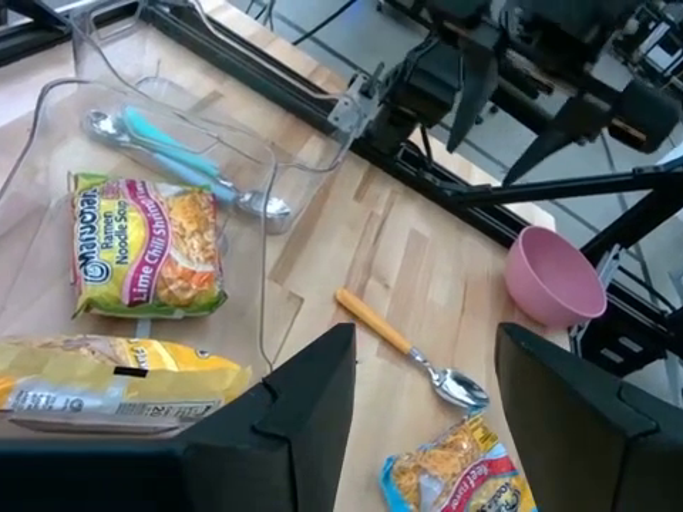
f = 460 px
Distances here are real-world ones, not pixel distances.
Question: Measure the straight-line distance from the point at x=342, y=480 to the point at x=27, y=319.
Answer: 26.0cm

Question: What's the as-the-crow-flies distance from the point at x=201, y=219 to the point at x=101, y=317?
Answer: 10.9cm

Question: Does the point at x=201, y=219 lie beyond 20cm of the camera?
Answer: yes

